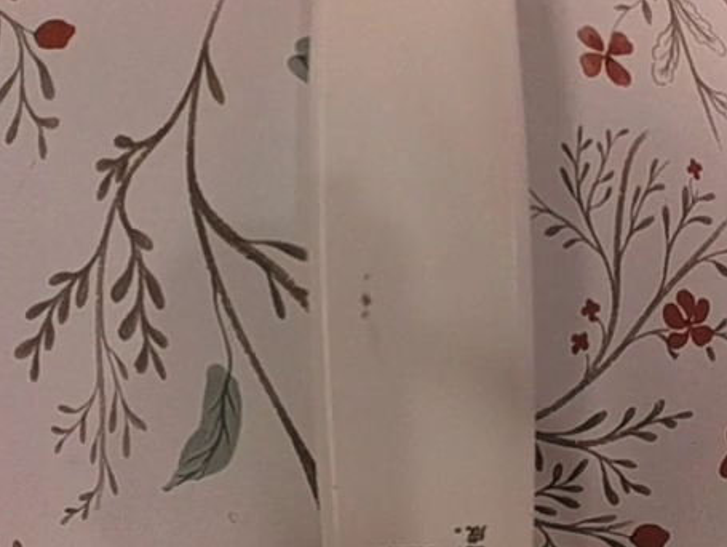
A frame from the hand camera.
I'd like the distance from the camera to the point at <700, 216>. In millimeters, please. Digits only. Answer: 98
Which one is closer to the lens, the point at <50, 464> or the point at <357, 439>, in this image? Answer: point at <357, 439>
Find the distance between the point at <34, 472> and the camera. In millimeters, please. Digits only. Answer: 96
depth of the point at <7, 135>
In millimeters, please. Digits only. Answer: 100
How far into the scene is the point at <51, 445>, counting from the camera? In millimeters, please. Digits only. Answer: 96
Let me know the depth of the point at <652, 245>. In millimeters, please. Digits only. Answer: 97
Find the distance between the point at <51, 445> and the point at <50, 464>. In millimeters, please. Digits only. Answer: 4
